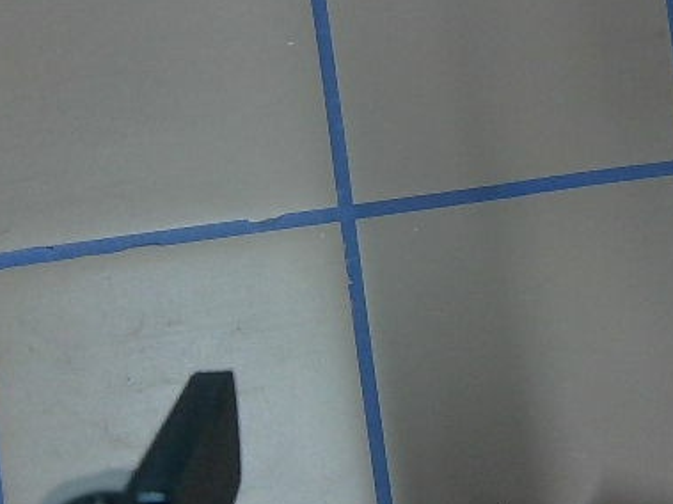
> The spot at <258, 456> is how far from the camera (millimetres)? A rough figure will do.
548 mm
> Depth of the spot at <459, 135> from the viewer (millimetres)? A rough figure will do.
539 mm
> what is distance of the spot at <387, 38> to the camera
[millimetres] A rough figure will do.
539 mm
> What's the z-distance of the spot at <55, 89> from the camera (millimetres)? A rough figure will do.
545 mm
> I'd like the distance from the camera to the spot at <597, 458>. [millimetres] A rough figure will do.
542 mm
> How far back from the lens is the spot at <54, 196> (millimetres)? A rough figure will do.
547 mm
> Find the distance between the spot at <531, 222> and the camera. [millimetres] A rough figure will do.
539 mm
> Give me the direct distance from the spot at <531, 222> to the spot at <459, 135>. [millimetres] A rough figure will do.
75 mm
